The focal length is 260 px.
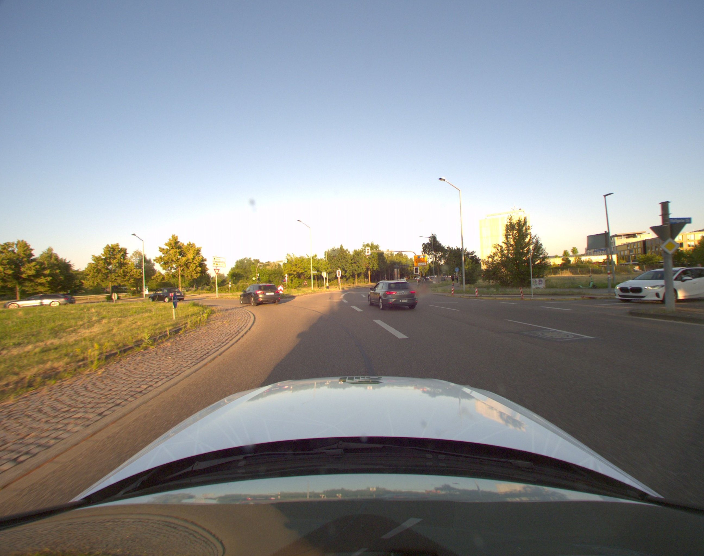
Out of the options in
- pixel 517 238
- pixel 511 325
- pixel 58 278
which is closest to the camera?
pixel 511 325

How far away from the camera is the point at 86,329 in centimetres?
759

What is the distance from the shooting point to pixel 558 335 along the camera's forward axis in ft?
20.6

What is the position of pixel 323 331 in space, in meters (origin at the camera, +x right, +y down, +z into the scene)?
(-0.99, 1.58, 7.71)

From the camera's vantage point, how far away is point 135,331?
719cm

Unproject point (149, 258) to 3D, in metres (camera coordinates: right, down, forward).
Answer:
(-40.85, -3.59, 51.90)

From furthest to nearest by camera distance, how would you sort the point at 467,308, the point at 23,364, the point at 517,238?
the point at 517,238, the point at 467,308, the point at 23,364

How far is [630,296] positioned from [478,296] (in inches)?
293

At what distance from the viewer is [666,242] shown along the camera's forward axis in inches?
346

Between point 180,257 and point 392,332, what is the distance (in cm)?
4724

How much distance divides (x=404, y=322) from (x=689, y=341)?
6.24 m

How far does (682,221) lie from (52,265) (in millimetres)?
71994

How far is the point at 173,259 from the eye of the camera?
4255 cm

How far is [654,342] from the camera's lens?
5.49 meters

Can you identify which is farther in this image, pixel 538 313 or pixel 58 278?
pixel 58 278

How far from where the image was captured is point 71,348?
5.37m

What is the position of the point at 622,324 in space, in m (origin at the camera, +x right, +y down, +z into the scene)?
(7.48, 1.34, 7.41)

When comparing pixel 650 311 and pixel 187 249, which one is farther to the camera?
pixel 187 249

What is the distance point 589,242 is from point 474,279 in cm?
1678

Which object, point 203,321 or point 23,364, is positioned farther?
point 203,321

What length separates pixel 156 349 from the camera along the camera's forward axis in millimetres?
5769

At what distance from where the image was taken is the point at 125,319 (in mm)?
9796

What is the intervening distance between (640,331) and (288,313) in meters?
11.8
